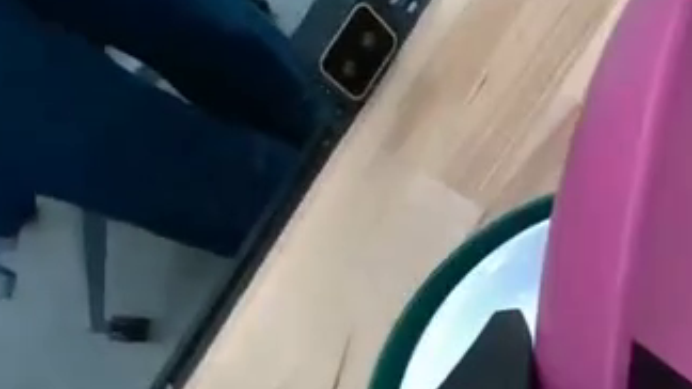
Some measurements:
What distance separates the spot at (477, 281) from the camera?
Approximately 31.5 cm.
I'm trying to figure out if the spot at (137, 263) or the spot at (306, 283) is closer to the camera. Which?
The spot at (306, 283) is the nearer one.
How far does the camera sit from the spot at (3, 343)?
137.5 cm from the camera.
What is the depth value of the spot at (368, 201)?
37.9 cm from the camera.
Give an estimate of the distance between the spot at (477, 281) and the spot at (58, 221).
About 119.9 cm, straight-line.
